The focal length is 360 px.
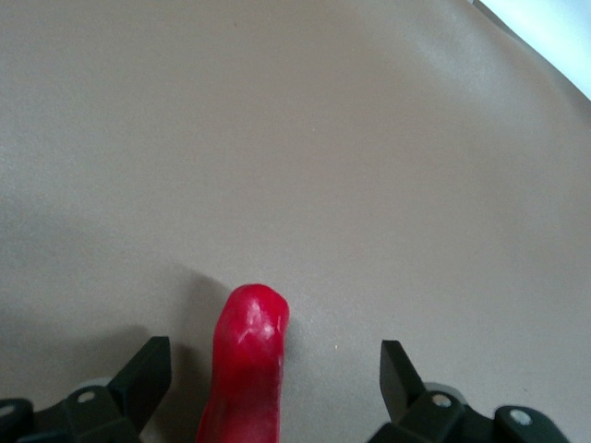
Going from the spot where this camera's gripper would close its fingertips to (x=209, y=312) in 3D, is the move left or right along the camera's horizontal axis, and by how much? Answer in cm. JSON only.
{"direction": "left", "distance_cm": 3.2}

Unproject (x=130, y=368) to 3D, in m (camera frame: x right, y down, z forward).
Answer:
(-0.058, 0.049, 0.122)

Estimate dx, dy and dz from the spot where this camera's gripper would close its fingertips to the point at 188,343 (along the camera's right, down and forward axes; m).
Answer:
(-0.040, -0.007, 0.001)

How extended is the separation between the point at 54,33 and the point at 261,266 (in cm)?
14.4

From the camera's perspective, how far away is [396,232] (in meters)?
0.223

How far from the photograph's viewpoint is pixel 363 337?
0.203 meters

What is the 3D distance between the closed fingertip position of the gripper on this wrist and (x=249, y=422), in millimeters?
35

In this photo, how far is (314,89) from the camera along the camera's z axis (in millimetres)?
214

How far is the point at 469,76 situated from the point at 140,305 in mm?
278

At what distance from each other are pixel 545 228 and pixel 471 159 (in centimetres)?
9.1

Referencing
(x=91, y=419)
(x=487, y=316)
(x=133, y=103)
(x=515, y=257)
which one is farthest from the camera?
(x=515, y=257)

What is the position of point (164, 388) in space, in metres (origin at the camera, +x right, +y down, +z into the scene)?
(-0.054, 0.066, 0.145)

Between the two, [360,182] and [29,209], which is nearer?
[29,209]

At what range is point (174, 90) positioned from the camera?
180 millimetres

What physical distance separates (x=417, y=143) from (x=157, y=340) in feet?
0.647

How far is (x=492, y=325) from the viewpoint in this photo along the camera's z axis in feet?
0.808

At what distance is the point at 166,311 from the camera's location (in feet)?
0.535

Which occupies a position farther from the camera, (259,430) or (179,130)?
(179,130)

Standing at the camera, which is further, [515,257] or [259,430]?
[515,257]

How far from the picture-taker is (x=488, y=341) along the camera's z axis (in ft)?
0.795

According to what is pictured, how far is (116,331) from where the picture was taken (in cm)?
15.4

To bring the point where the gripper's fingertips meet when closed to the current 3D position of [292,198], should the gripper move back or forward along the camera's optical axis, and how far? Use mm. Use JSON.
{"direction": "forward", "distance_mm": 33}

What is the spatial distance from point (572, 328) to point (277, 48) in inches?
11.95

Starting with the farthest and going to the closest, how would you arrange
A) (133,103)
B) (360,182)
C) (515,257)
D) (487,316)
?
(515,257), (487,316), (360,182), (133,103)

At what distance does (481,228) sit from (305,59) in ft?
0.552

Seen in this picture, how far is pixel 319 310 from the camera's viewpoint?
19.5 cm

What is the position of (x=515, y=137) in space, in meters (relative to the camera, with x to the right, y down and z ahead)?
(0.176, -0.071, 0.287)
